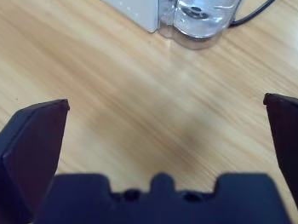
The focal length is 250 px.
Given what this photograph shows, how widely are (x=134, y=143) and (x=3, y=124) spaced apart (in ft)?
0.454

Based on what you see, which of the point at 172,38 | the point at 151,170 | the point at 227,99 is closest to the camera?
the point at 151,170

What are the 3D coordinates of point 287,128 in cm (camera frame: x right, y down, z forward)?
(5.4, 0.7, 9.6)

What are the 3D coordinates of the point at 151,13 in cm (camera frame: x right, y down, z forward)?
(0.2, -10.4, 26.7)

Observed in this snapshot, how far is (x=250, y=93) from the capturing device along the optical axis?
278 millimetres

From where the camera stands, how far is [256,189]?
0.050m

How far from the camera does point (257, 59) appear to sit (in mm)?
291

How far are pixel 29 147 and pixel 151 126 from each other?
0.188 metres

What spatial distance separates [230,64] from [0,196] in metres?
0.266

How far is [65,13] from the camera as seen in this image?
312 millimetres

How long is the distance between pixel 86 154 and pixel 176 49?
6.13 inches

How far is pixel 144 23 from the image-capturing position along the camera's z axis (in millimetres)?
292

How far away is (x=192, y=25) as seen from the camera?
0.257 m

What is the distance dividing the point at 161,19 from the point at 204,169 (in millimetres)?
167

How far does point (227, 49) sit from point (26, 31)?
9.29 inches

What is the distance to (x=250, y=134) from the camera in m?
0.264

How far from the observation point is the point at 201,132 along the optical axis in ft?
0.872

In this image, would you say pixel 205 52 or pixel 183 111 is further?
pixel 205 52

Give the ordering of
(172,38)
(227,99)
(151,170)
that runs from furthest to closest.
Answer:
(172,38) > (227,99) > (151,170)

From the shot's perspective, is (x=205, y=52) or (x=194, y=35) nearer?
(x=194, y=35)

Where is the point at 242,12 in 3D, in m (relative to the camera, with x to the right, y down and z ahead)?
(0.116, -0.124, 0.309)

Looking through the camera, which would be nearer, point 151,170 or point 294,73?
point 151,170

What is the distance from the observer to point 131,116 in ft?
0.893
